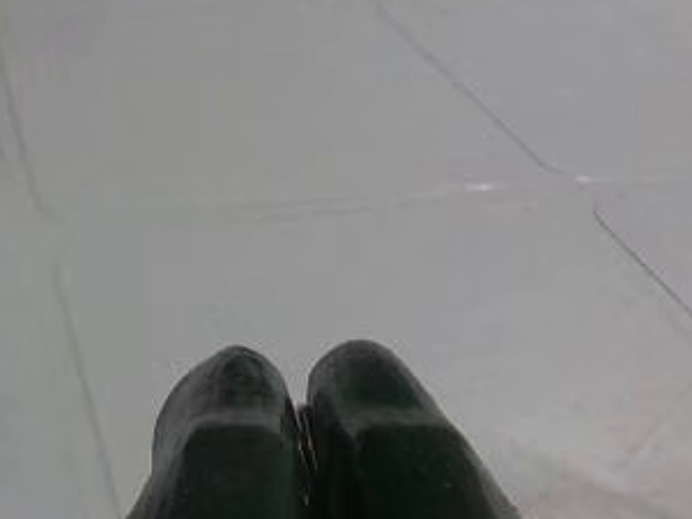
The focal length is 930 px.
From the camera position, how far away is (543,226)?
191mm

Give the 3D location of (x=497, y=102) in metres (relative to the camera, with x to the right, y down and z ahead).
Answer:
(0.035, -0.037, 0.233)

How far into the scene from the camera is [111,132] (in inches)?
8.45

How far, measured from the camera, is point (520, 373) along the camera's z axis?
0.16m

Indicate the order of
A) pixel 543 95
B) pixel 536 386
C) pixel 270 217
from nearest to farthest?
1. pixel 536 386
2. pixel 270 217
3. pixel 543 95

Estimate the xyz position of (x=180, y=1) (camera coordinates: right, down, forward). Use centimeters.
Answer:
(-4.9, -7.6, 27.7)

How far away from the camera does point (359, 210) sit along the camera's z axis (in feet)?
0.63

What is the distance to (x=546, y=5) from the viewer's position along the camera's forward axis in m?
0.28

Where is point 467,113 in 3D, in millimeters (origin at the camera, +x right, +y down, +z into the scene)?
(28, -34, 227)

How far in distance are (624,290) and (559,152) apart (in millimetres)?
48

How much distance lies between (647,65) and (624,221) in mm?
73

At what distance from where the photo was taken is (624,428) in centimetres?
14.7

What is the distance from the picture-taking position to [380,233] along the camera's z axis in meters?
0.19

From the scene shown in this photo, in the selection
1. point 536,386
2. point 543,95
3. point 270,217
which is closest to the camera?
point 536,386

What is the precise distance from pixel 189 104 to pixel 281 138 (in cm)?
2.8

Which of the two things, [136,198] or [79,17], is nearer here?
[136,198]

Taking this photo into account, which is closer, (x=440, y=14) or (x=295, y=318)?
(x=295, y=318)

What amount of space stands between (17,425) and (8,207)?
0.210 ft

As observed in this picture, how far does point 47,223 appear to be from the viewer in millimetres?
184

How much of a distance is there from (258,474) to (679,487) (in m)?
0.09

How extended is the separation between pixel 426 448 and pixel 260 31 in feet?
0.67

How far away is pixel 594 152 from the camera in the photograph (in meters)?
0.21

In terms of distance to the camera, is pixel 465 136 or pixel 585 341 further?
pixel 465 136
